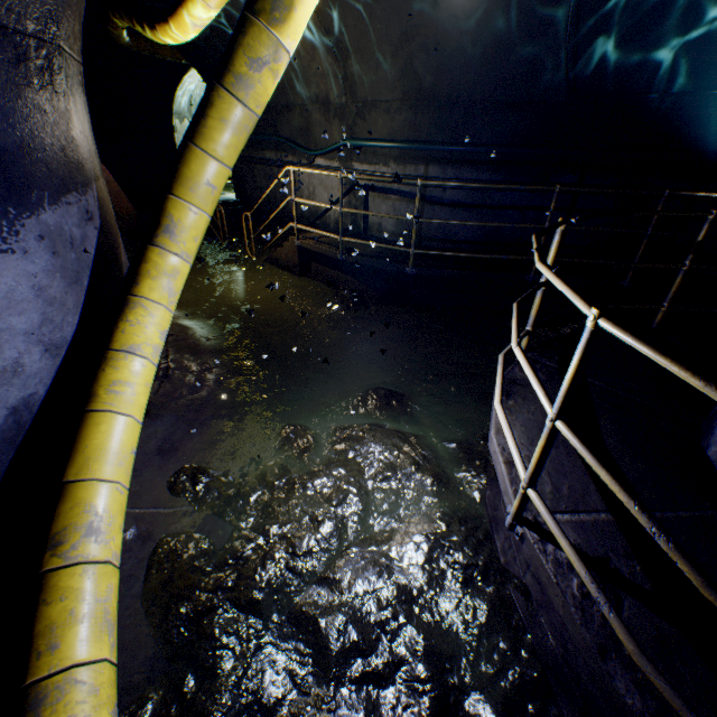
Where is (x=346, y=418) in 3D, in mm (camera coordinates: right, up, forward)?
(-128, -651, 3895)

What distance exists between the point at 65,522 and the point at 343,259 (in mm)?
5188

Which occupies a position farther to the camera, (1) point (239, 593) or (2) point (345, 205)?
(2) point (345, 205)

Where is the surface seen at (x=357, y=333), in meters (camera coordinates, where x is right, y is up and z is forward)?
(-0.01, 0.41, 5.87)

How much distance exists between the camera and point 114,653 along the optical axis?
72.6 inches

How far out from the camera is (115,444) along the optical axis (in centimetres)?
236

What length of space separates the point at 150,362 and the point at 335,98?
249 inches

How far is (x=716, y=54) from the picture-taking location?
15.6 feet

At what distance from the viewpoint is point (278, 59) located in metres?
2.72

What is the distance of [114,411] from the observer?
2.44 m

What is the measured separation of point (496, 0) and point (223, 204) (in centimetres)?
811

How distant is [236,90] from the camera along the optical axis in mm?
2723

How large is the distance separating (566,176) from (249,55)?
549cm

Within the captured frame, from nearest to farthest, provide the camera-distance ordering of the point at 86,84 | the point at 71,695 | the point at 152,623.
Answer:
the point at 71,695
the point at 152,623
the point at 86,84

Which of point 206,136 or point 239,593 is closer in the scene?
point 239,593

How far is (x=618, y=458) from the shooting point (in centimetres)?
238

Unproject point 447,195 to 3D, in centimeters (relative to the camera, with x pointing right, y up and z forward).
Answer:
(156, 285, 626)

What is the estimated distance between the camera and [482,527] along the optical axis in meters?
2.78

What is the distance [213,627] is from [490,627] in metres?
1.69

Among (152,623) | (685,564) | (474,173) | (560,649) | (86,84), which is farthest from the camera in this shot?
(86,84)

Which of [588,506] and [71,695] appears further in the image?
[588,506]

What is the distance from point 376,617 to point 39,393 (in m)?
2.66

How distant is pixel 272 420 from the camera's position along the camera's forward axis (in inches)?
152
